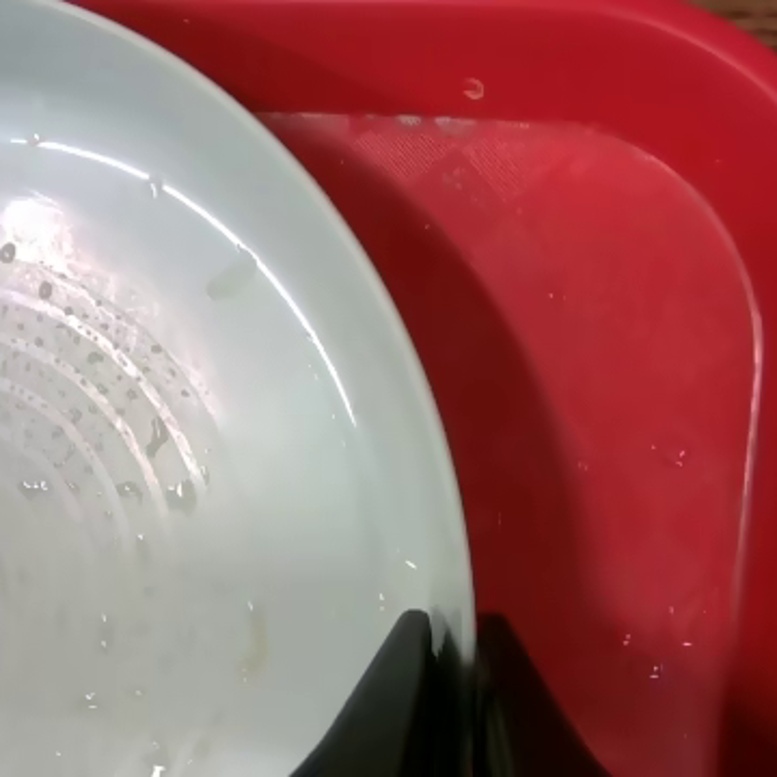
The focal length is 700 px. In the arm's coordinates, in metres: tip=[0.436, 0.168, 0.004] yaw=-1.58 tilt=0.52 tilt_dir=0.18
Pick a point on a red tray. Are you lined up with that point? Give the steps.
Red tray: at (676, 389)
Spot straight below the gripper: (454, 635)
Error right in the image ~ 0.032 m
Error up in the image ~ 0.034 m
Image right, in the arm's axes = (cos(yaw), sin(yaw)) = (cos(-1.58), sin(-1.58)) = (-0.009, -1.000)
Image up, in the arm's axes = (-sin(yaw), cos(yaw)) = (1.000, -0.009)
Move = error right * image right + error up * image up = 0.032 * (-0.009, -1.000) + 0.034 * (1.000, -0.009) = (0.034, -0.032) m
Goal = tip + move = (0.436, 0.168) + (0.034, -0.032) = (0.470, 0.136) m
Length of the move = sqrt(0.034**2 + (-0.032)**2) = 0.047 m
Lined up (within 0.02 m)? 0.047 >= 0.02, so no
